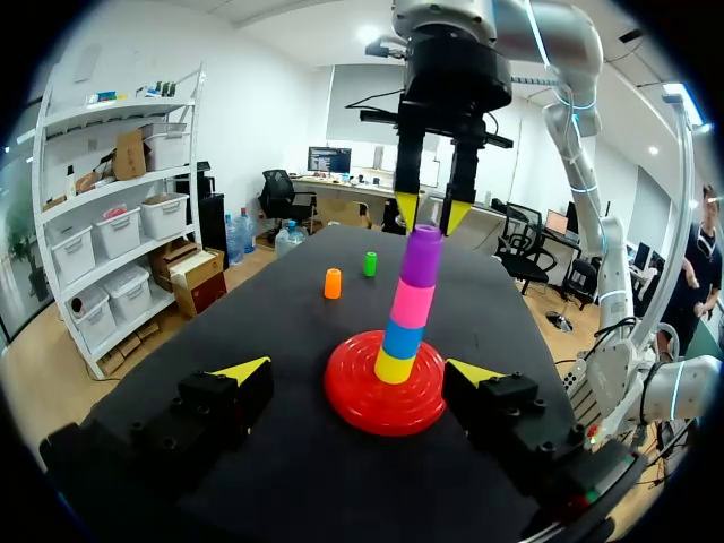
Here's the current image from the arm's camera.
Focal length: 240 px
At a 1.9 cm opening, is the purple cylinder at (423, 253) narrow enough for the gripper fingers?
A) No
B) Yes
A) No
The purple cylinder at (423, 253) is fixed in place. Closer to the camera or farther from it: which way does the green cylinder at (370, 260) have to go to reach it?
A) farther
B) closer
B) closer
